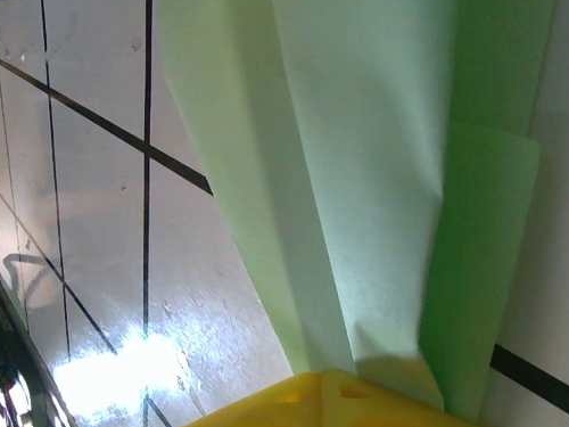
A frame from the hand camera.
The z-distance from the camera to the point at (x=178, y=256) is 13.8 cm.
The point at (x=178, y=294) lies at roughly 14.2 cm from the camera.
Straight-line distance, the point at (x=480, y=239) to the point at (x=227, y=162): 6.1 cm.
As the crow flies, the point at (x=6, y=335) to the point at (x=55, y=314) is 15.6 cm.
